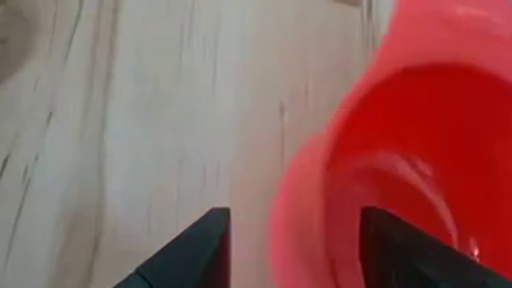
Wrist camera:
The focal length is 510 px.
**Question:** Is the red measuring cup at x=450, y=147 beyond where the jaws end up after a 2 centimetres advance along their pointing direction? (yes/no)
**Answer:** yes

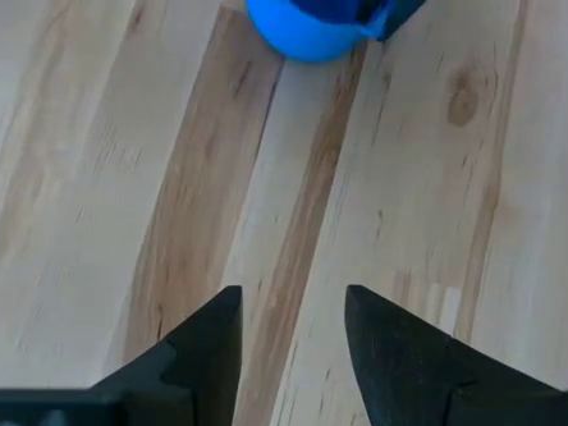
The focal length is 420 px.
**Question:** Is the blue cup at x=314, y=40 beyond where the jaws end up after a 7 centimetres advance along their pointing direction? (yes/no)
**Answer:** yes

